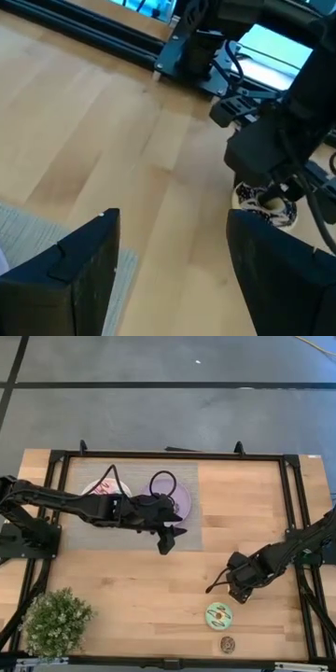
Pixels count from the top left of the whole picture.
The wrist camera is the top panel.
### between the point at (x=327, y=167) and the point at (x=182, y=241) which is further from camera
Answer in a sentence.
That would be the point at (x=327, y=167).

### between the point at (x=112, y=217) and the point at (x=207, y=189) which is further from camera
Answer in a sentence.
That would be the point at (x=207, y=189).

### between the point at (x=213, y=222) and the point at (x=285, y=147) which is further from camera
Answer in a sentence.
That would be the point at (x=213, y=222).

### What distance separates the point at (x=27, y=156) from the camera? Tell me briefly.
About 34.8 centimeters.

### Give the 3D distance separating the point at (x=285, y=147) and the point at (x=207, y=189). Tell me briefly.
Roughly 13.4 centimeters in a straight line.

### How far apart are the point at (x=27, y=156) and the point at (x=327, y=167) in real space, point to point? Tell me briefly.
Just about 46.3 centimeters.

